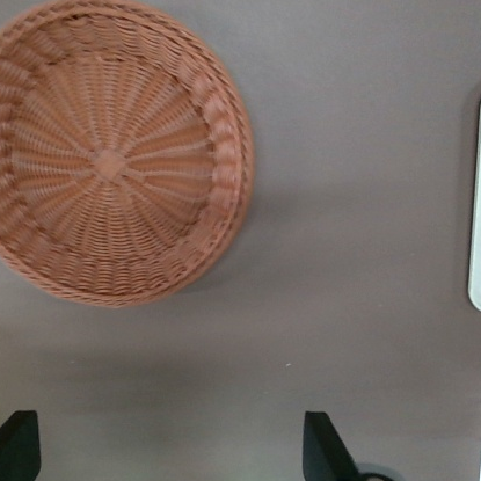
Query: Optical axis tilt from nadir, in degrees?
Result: Approximately 16°.
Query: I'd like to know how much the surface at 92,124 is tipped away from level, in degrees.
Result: Approximately 1°.
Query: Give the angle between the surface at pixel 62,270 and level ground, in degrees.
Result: Approximately 58°.
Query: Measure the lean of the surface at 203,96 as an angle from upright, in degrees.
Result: Approximately 39°.
